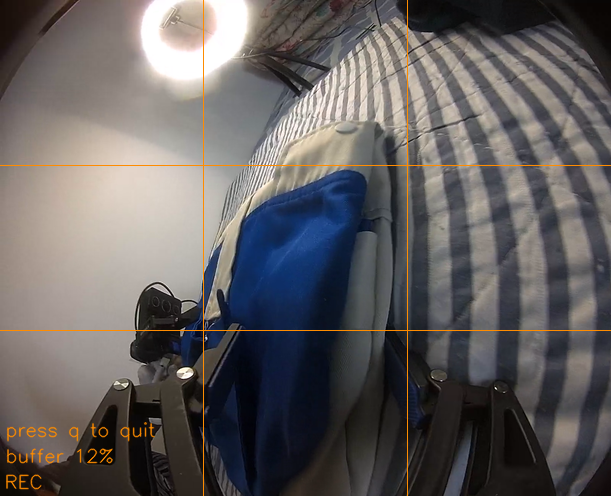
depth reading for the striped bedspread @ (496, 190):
7.6 centimetres
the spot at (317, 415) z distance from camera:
8.6 centimetres
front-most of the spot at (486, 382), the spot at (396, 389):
the spot at (486, 382)
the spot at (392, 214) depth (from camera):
13.0 centimetres
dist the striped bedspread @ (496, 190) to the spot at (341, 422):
12.5 centimetres
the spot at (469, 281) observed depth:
8.1 centimetres
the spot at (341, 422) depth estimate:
8.5 centimetres
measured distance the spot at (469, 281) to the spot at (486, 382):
4.3 centimetres
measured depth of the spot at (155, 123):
61.5 centimetres
